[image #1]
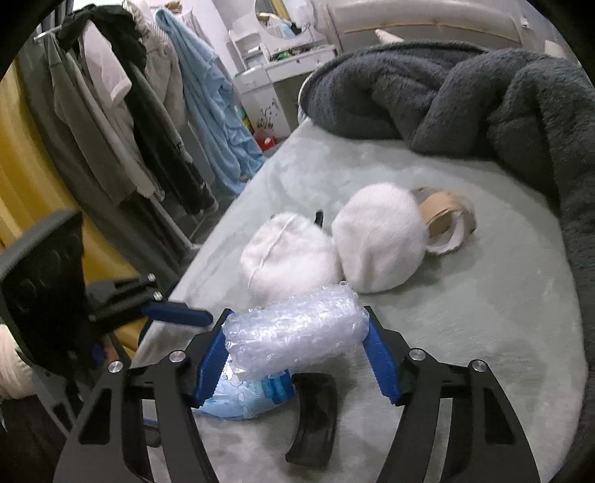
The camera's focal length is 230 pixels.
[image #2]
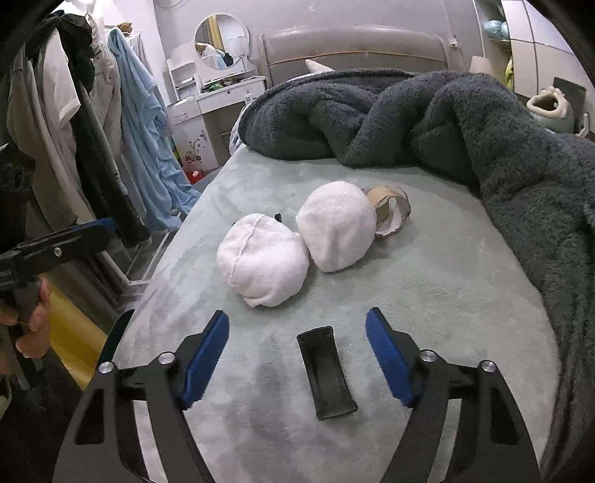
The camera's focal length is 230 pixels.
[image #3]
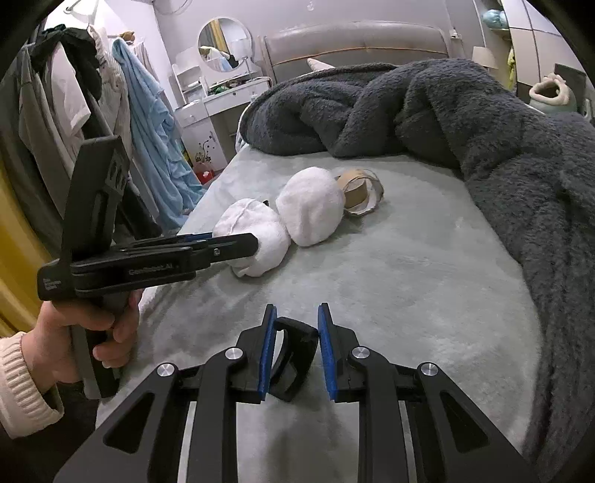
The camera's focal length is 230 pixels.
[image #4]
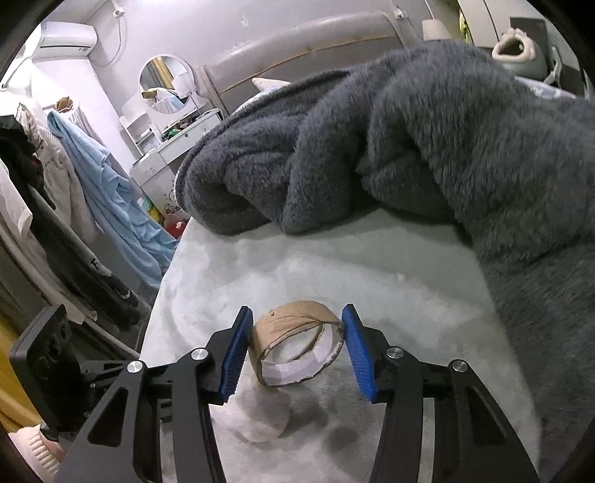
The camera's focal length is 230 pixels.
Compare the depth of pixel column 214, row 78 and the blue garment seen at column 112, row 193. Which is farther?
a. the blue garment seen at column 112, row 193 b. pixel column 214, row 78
b.
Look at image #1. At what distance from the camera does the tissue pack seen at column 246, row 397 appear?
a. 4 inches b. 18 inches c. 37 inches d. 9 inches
a.
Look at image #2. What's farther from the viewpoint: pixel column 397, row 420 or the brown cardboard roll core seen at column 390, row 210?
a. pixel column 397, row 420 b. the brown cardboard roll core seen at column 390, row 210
b.
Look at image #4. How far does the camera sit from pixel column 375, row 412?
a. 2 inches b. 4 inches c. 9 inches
b.
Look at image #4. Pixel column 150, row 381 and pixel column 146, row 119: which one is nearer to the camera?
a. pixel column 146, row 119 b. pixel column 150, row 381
b.
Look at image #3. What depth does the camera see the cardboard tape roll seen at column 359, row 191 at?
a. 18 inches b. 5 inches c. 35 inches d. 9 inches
d.
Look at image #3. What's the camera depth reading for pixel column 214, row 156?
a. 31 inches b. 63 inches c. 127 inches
b.
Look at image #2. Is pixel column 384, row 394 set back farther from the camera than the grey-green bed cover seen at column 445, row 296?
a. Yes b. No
b.
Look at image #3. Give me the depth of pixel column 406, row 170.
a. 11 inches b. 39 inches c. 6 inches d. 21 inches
a.
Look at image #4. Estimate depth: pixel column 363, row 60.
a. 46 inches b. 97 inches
a.
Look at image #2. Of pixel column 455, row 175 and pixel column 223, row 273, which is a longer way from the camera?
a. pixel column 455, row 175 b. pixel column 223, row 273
a.
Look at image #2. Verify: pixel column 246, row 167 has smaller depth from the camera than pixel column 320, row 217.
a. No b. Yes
a.
